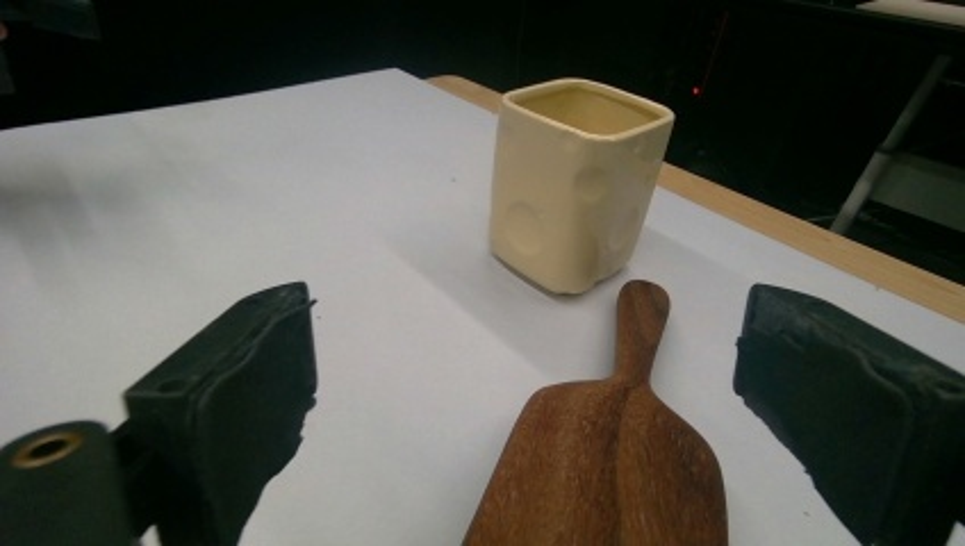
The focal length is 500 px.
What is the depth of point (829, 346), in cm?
7.1
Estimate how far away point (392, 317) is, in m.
0.292
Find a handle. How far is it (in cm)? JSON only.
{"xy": [645, 301], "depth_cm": 28.2}
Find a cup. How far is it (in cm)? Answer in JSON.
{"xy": [572, 187], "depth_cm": 26.2}
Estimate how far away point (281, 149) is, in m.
0.456
